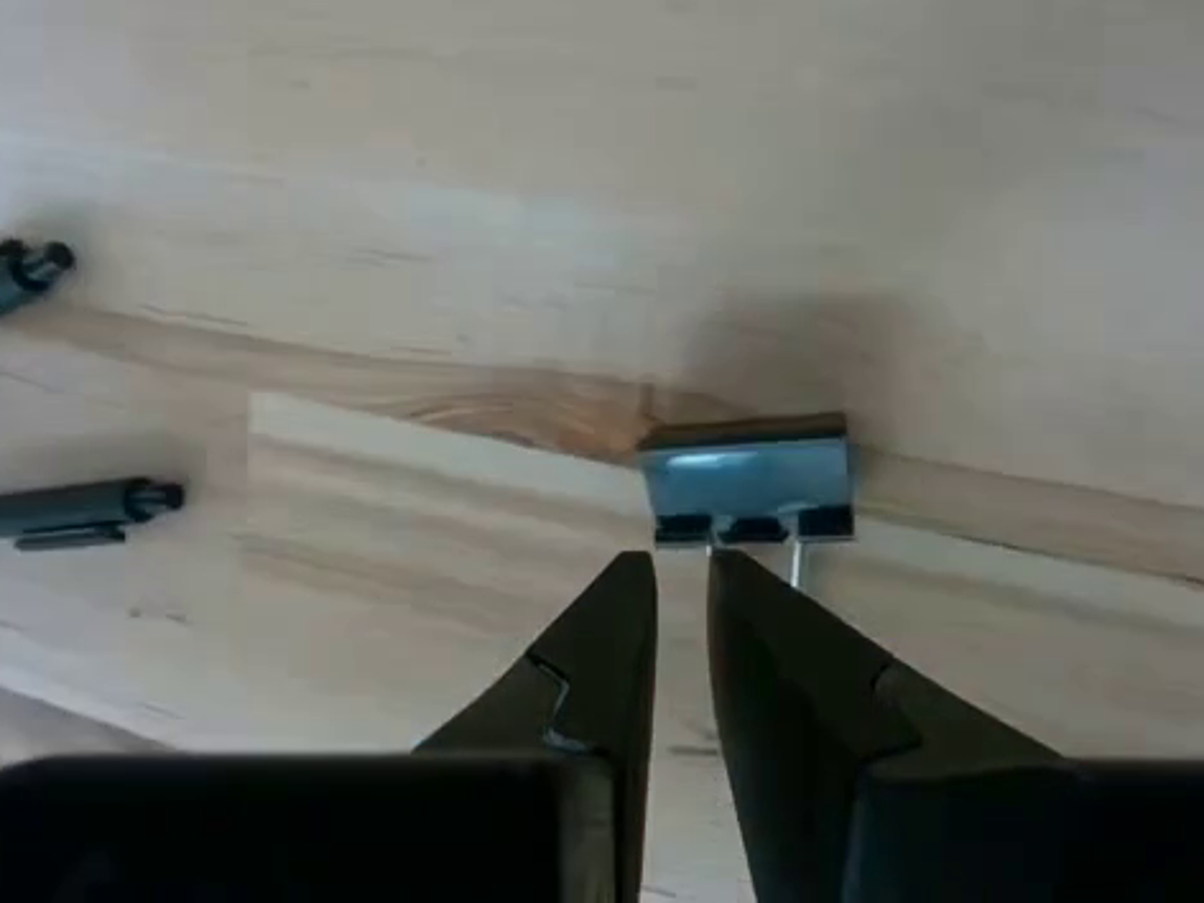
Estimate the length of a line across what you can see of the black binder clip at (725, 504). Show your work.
Physical size ≈ 3.2 cm
Opposite edges: (651, 508), (853, 498)
Apparent size = √((853 - 651)² + (508 - 498)²) = 202 px
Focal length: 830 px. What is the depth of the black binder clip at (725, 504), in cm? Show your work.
Depth = focal length · physical size / apparent size = 830 · 3.2 / 202 = 13.1 cm
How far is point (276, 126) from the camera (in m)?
0.158
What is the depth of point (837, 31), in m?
0.129
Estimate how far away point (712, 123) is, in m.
0.136
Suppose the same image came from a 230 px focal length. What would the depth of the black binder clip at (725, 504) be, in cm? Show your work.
Depth = focal length · physical size / apparent size = 230 · 3.2 / 202 = 3.6 cm
